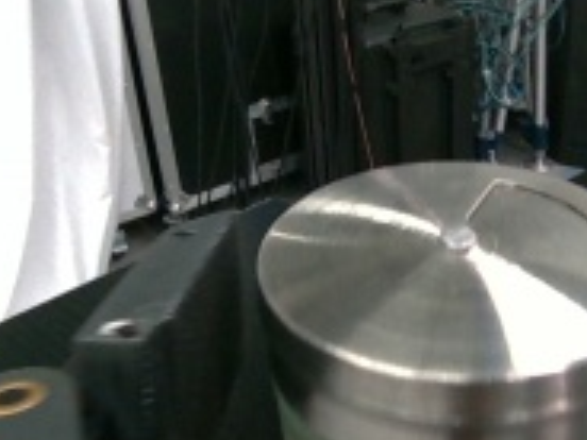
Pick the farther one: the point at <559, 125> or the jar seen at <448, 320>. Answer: The point at <559, 125> is the farther one.
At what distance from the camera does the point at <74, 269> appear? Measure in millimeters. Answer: Its depth is about 1716 mm.
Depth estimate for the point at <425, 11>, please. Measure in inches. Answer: Depth: 76.4 in.
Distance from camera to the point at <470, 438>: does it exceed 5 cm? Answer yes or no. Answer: Yes
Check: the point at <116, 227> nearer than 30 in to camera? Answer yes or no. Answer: No
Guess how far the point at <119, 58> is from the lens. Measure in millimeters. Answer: Somewhere near 1688 mm.
